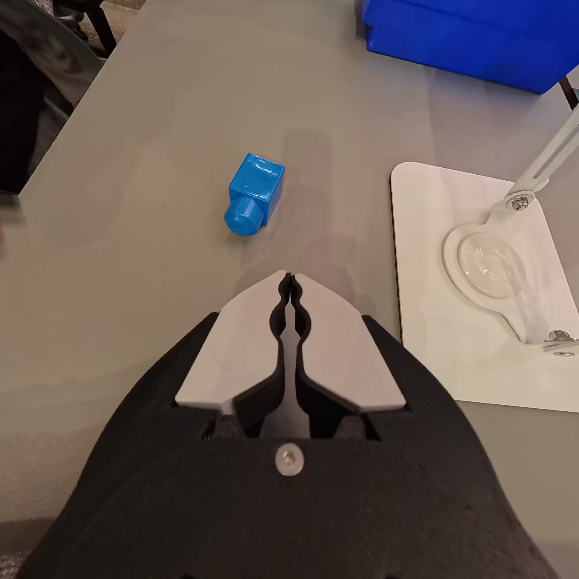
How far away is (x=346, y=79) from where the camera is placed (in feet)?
0.963

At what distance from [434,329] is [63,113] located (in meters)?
0.433

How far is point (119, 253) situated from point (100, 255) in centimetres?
1.3

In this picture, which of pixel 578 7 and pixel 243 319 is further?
pixel 578 7

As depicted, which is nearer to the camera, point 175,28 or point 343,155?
point 343,155

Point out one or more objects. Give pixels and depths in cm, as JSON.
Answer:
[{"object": "bench", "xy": [156, 125], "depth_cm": 22.6}]

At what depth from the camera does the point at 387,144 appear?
0.263 meters

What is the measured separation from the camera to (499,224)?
9.24 inches

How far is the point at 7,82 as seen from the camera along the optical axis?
0.746ft

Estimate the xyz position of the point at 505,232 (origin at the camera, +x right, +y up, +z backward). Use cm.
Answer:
(20.7, 5.5, -23.3)

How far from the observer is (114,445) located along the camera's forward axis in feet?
0.183

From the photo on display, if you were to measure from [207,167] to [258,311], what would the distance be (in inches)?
7.08

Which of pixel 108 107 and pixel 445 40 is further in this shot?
pixel 445 40

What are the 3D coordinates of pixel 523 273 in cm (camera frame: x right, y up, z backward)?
(20.5, 1.4, -21.3)

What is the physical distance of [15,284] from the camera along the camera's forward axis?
162 millimetres

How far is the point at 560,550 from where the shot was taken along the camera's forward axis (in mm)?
153

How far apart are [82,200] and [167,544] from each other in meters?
0.233

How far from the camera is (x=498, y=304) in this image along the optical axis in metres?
0.201
